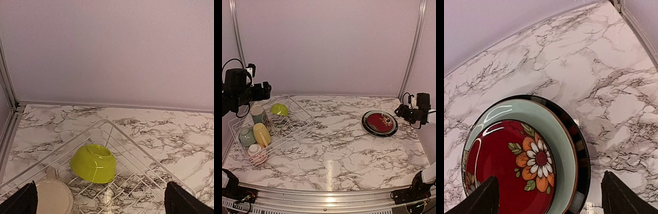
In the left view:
### What does the arm have to do, in the gripper's frame, to bring its fingertips to the beige mug @ <54, 200>? Roughly is fine.
left by 7 centimeters / down by 12 centimeters / forward by 7 centimeters

### Is the gap between the fingertips and the bowl @ <94, 163> smaller than 40 centimeters? (yes/no)
yes

